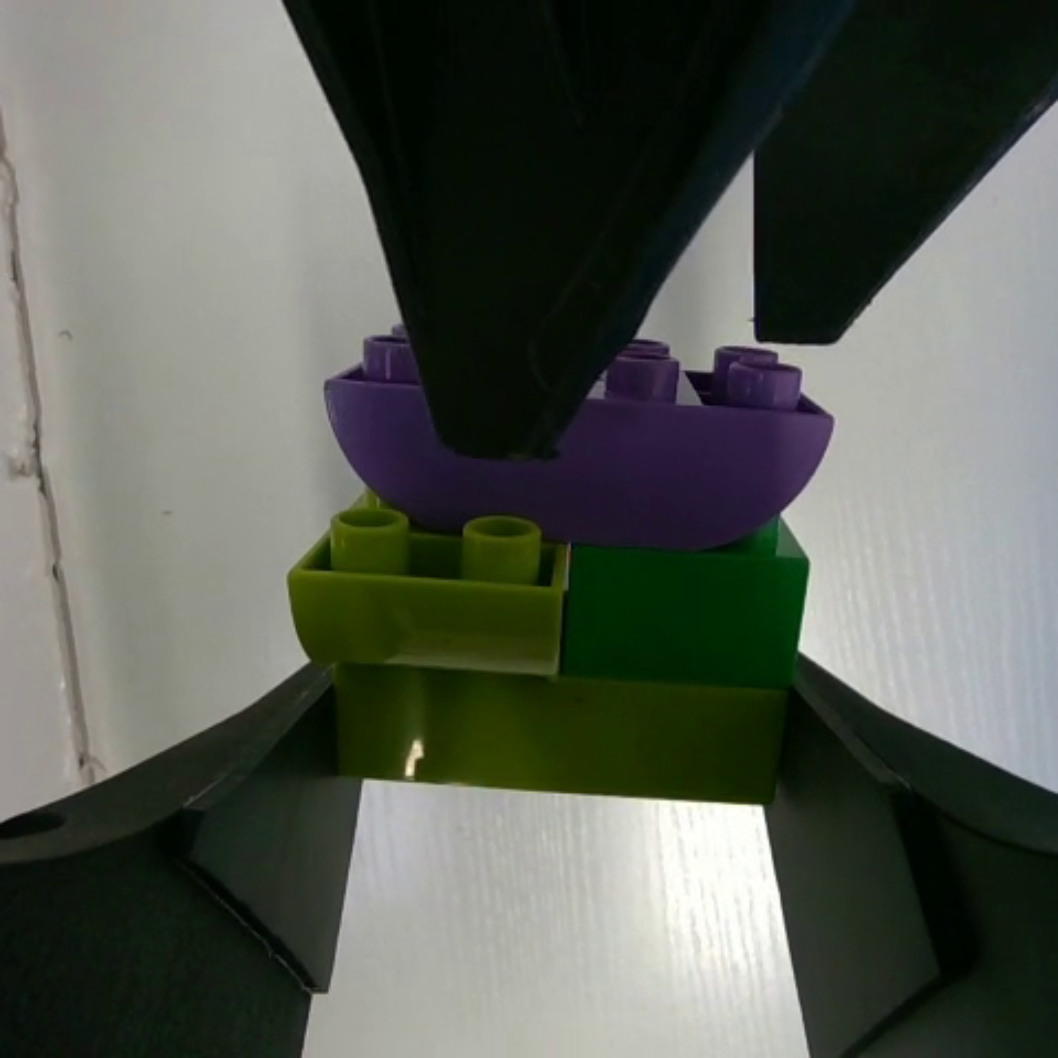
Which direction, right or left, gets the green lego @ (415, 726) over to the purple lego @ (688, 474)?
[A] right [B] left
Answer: A
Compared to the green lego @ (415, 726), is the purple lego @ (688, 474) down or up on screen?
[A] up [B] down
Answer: A
